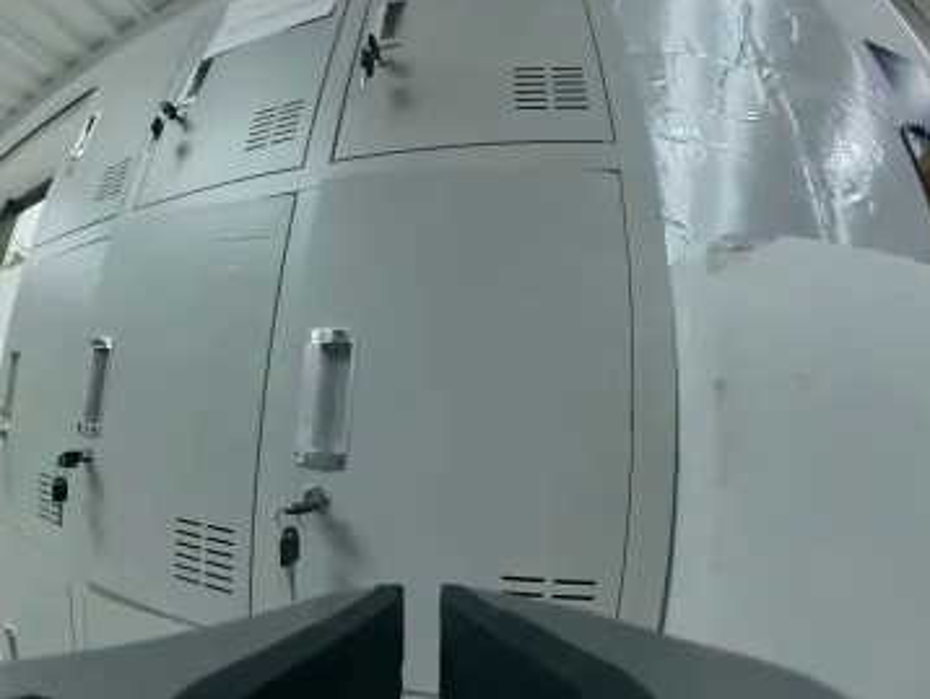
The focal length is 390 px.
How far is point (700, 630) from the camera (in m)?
0.215
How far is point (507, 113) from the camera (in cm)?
31.0
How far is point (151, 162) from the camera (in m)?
0.424
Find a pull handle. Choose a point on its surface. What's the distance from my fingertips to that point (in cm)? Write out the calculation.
Where the fingertips would meet: pixel (394, 577), depth ≈ 10.7 cm
Pull handle: pixel (326, 372), depth ≈ 31.3 cm
Forward = object depth - fingertip depth = 31.3 - 10.7 = 20.6 cm
Right of the fingertips ≈ -6.9 cm
Down from the fingertips ≈ -6.9 cm
Straight-line distance = √(forward² + right² + down²) = √(20.6² + (-6.9)² + (-6.9)²) = 22.8 cm
